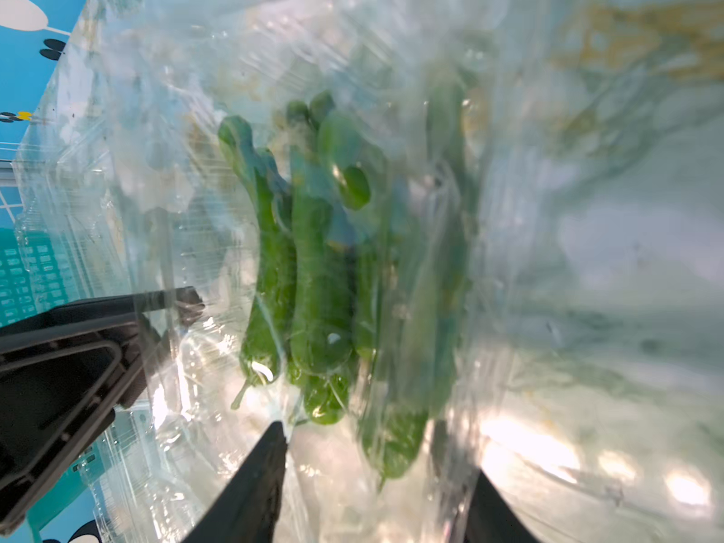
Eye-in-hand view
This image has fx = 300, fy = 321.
The z-distance from the camera to the spot at pixel (609, 55) is 8.4cm.
In this image, the depth of the spot at pixel (32, 296) is roughly 33.8cm.
From the spot at pixel (543, 499) to the spot at pixel (545, 209) it is 9.7cm.
The camera's distance to the spot at pixel (654, 415) comes out to 9.4cm.
